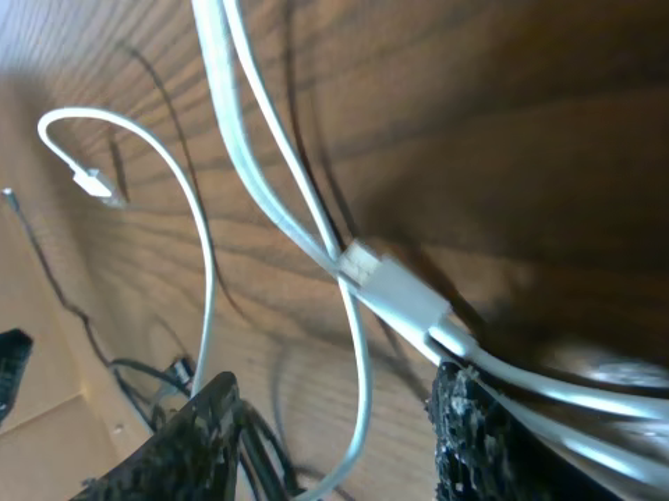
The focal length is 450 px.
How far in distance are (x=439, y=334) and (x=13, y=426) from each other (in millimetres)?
951

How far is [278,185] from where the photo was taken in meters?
0.123

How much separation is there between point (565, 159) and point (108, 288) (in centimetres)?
35.5

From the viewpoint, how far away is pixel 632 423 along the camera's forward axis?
0.235 feet

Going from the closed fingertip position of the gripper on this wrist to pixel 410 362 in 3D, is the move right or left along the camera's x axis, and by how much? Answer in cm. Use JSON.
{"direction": "right", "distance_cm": 2.0}

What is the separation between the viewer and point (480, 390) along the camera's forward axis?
0.260ft

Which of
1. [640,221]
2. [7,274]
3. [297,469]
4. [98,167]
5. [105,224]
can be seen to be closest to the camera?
[640,221]

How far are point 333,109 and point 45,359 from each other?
91.4cm

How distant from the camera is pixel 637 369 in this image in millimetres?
68

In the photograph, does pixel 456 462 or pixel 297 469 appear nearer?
pixel 456 462

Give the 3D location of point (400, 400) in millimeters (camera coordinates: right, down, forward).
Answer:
(17, 38, 115)

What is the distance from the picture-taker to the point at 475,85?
0.234ft

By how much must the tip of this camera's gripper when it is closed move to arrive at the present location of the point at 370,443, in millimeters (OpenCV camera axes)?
(12, 23, 39)

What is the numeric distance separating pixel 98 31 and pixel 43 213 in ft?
1.161

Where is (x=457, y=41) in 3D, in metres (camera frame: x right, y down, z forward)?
(0.019, -0.033, 0.071)

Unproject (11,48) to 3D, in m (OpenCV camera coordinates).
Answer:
(-0.227, -0.142, 0.310)

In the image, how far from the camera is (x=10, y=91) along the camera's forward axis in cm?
37.3

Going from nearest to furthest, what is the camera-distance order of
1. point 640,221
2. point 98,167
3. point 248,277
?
point 640,221
point 248,277
point 98,167

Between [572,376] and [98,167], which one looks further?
[98,167]

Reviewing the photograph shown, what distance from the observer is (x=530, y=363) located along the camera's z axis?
8.2cm

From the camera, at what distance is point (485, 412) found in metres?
0.071

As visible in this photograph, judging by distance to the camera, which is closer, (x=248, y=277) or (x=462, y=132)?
(x=462, y=132)

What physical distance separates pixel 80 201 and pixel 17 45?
10.8 centimetres

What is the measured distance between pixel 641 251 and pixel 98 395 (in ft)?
2.553

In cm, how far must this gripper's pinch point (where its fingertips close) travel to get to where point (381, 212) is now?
4.4

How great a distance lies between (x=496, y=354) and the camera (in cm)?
8.7

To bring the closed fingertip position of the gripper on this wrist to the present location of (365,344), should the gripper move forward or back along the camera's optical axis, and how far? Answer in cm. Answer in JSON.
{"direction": "forward", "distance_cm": 2.1}
